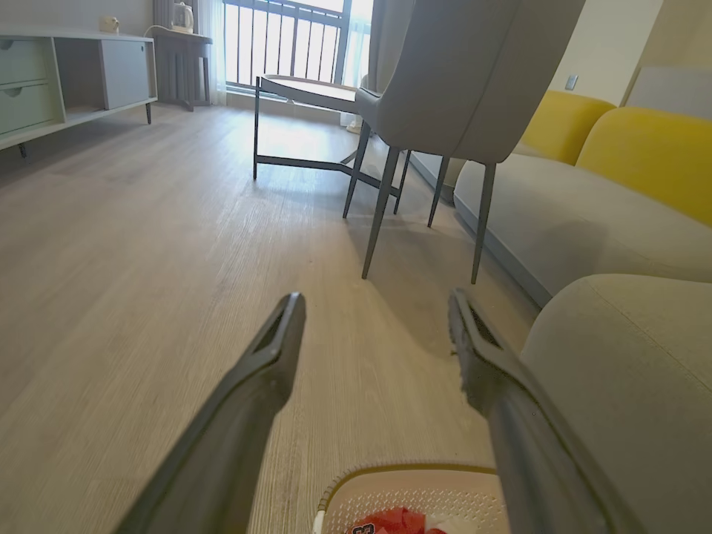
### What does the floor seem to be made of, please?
The floor seems to be made of light wood or wood-look planks.

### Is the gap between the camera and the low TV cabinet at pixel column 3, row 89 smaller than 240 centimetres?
yes

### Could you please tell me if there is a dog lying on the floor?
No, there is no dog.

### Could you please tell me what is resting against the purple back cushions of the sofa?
The sofa's back cushions are yellow, not purple, and nothing is resting against them.

